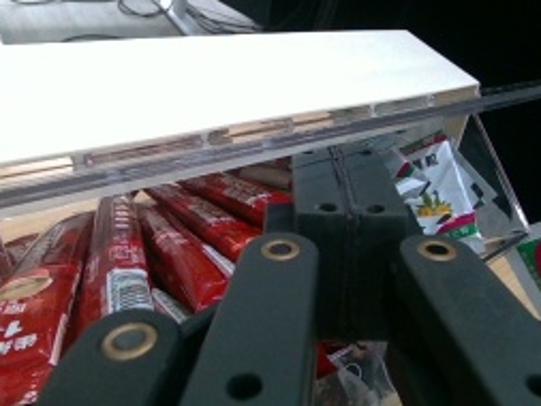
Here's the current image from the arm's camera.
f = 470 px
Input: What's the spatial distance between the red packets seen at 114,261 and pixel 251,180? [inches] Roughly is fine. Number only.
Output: 4
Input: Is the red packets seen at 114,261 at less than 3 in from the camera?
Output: no
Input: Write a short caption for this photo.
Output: A dark gripper reaches in among shiny packets beneath a white panel.
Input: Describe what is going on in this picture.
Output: A dark gripper reaches into a container with clear edges and a white top. Several shiny red packets lie on the left, and a mostly white packet with colourful markings is on the right. Some cables rest on a pale surface in the background.
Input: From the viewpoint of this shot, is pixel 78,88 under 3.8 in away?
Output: no
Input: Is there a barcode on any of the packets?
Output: Yes, a barcode can be seen on one of the red packets.
